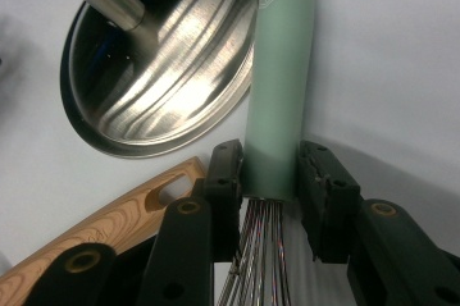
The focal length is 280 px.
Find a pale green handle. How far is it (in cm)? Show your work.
Location: (285, 26)
Endpoints: (250, 95), (302, 100)
Span in pixels = √((302 − 250)² + (100 − 95)²) = 52 px
Real span ≈ 1.8 cm
Depth = focal length × real span / span in pixels = 280 × 1.8 / 52 = 9.7 cm
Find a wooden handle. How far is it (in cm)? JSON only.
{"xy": [126, 222], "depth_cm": 12.1}
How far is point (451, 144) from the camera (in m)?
0.10
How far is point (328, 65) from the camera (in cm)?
12.3
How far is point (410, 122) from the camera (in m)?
0.11
